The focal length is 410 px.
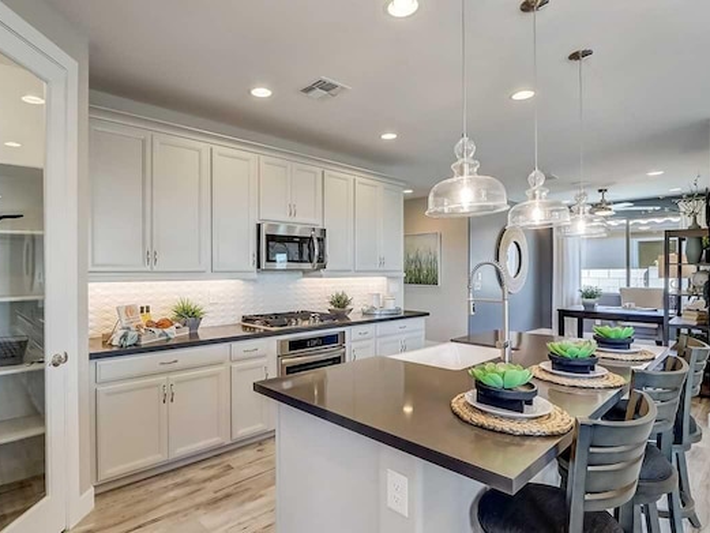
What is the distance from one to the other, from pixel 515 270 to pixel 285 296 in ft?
18.5

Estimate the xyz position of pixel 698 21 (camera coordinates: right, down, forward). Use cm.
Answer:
(182, -130, 231)

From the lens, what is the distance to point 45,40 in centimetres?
198

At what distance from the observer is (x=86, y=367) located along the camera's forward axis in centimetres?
232

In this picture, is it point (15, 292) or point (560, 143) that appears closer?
point (15, 292)

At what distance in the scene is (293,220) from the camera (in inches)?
159

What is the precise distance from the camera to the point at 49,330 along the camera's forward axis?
206 centimetres

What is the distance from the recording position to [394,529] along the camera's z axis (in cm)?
135

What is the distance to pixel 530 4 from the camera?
2.08m

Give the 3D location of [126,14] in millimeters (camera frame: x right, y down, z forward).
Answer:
(-1196, -1315, 2079)

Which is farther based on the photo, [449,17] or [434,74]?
[434,74]

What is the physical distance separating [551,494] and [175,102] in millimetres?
3473

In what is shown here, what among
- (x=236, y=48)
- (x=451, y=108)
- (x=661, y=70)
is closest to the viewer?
(x=236, y=48)

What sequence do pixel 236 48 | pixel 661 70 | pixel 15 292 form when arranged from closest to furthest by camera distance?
pixel 15 292 → pixel 236 48 → pixel 661 70

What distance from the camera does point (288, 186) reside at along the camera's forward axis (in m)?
3.98

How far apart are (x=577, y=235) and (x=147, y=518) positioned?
3.71 meters

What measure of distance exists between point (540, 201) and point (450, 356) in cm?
117

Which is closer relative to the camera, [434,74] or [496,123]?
[434,74]

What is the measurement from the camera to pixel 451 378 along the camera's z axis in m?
2.05

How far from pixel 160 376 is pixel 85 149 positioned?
5.04 feet

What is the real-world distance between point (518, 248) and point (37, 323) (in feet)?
26.3

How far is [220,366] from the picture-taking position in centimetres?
311

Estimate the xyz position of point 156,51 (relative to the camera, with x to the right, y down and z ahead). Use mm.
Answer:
(-1210, -1308, 2432)
